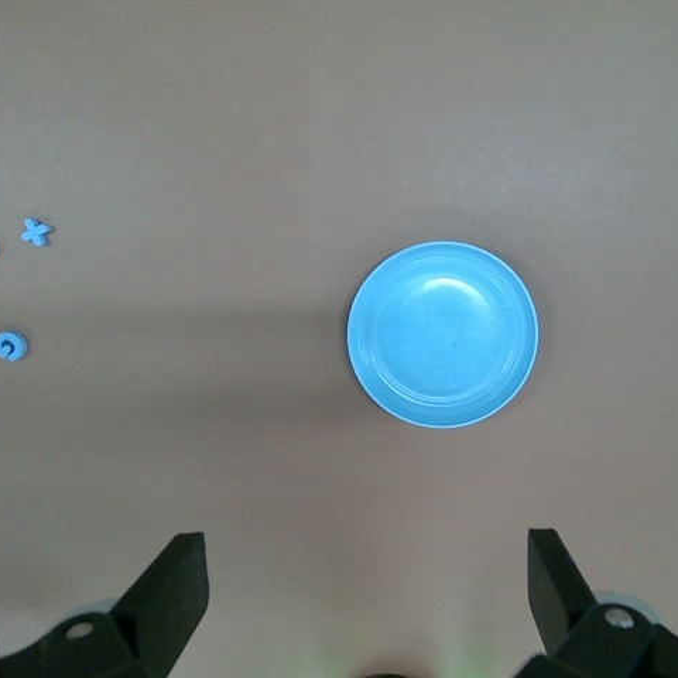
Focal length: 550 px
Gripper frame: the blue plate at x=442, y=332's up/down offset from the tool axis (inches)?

0.8 inches up.

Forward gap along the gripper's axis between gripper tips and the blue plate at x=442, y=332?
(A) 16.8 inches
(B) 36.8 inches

(A) 16.8 inches

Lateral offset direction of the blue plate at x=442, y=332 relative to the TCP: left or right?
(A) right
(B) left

(A) right

